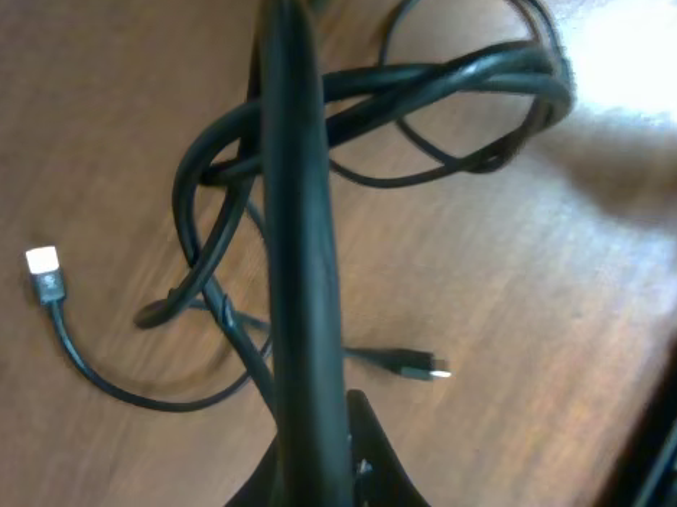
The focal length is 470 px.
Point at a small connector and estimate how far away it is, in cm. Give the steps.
Position in the image: (41, 256)
Opposite edges: (39, 247), (52, 300)
Apparent size = √((52 - 39)² + (300 - 247)²) = 55 px
Actual size ≈ 3.2 cm
Depth = focal length · actual size / apparent size = 470 · 3.2 / 55 = 27.3 cm
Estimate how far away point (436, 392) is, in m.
0.314
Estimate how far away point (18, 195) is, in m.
0.272
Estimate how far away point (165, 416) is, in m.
0.292
